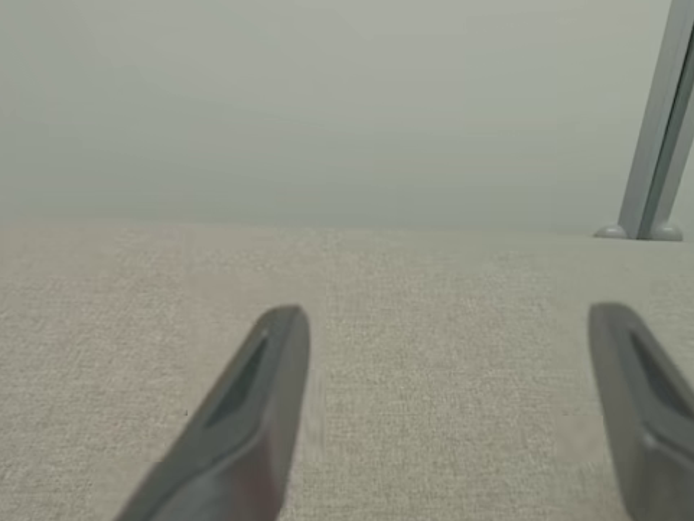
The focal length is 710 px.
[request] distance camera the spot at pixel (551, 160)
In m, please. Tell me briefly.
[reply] The camera is 0.765 meters from the spot at pixel (551, 160).
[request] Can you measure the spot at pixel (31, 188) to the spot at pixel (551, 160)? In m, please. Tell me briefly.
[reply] About 0.562 meters.
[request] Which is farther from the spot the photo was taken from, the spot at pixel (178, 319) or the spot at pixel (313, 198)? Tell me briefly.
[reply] Farther: the spot at pixel (313, 198)
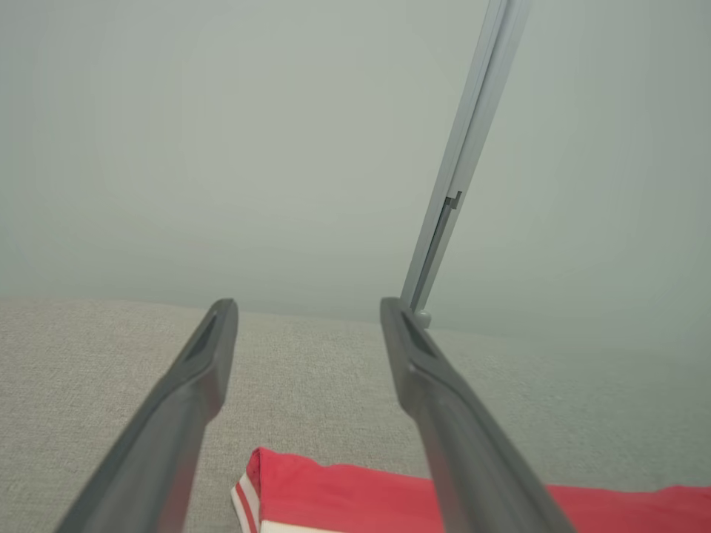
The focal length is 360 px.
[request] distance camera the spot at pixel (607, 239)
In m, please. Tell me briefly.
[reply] The camera is 0.823 meters from the spot at pixel (607, 239).
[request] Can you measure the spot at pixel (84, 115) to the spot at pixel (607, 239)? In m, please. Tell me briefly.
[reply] About 1.037 meters.
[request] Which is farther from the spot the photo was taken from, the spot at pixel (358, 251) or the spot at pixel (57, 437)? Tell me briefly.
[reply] Farther: the spot at pixel (358, 251)
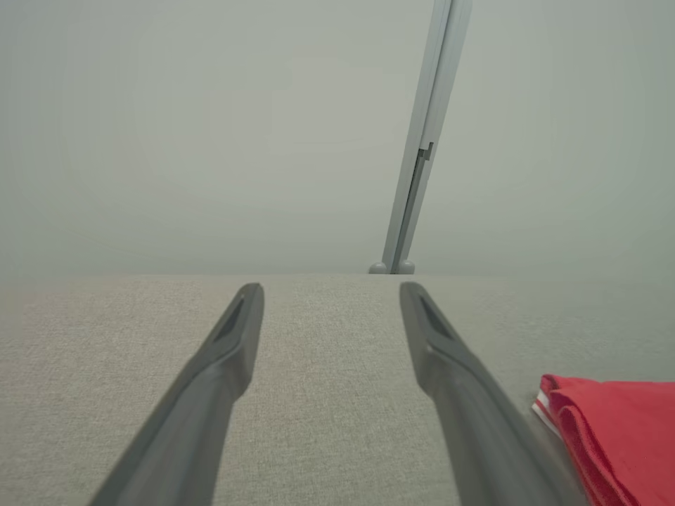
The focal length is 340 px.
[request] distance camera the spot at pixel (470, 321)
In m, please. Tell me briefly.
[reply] The camera is 0.366 meters from the spot at pixel (470, 321).
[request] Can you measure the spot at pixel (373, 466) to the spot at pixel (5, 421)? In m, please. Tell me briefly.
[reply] About 0.238 meters.
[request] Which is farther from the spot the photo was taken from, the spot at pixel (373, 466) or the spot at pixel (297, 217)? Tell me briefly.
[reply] Farther: the spot at pixel (297, 217)
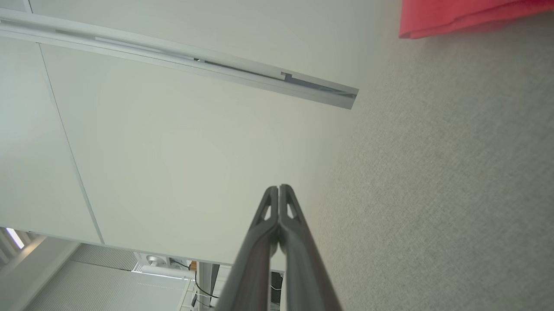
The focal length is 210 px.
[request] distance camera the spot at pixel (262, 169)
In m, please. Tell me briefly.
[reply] The camera is 0.863 meters from the spot at pixel (262, 169).
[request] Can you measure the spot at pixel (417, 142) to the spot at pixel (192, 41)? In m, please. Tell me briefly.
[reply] About 0.675 meters.
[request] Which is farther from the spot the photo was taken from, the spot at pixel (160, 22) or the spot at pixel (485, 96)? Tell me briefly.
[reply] Farther: the spot at pixel (160, 22)
